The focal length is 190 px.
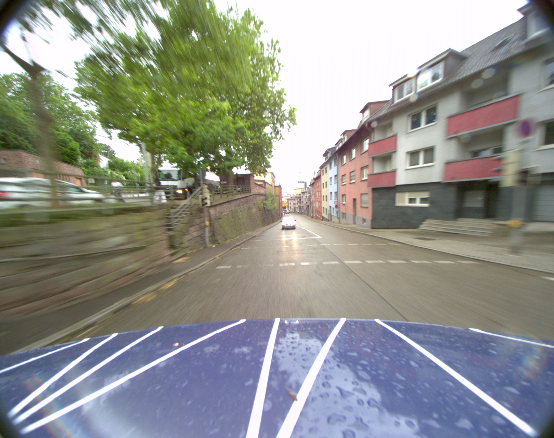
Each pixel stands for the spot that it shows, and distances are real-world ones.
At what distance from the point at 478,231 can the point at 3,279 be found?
17.3 meters

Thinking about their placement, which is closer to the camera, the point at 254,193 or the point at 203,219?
the point at 203,219

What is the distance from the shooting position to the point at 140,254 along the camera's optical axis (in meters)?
5.23

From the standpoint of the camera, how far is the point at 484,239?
9677 millimetres

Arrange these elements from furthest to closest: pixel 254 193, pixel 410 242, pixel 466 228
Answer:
1. pixel 254 193
2. pixel 466 228
3. pixel 410 242

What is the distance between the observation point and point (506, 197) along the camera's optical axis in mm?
10210

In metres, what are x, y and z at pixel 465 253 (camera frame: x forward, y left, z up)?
(7.46, -7.20, -1.23)

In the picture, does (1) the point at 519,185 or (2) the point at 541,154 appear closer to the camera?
(1) the point at 519,185

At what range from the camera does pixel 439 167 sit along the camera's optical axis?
12.7m

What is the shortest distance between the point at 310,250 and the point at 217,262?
414 cm

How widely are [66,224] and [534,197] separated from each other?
693 inches

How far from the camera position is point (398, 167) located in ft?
49.6

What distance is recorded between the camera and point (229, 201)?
49.2ft

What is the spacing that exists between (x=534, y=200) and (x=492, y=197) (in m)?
2.05

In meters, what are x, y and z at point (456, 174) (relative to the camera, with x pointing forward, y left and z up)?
(11.73, -10.76, 2.82)

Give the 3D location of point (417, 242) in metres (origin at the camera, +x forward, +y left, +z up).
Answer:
(10.22, -7.33, -1.12)

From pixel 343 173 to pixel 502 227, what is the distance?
19622mm

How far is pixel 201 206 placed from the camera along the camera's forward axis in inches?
387

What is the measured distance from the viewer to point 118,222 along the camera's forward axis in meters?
4.72

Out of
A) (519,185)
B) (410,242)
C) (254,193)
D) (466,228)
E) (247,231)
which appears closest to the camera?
(519,185)

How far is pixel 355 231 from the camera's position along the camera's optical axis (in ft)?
58.5

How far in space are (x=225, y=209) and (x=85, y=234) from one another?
10.4m

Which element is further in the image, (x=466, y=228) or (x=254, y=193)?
(x=254, y=193)
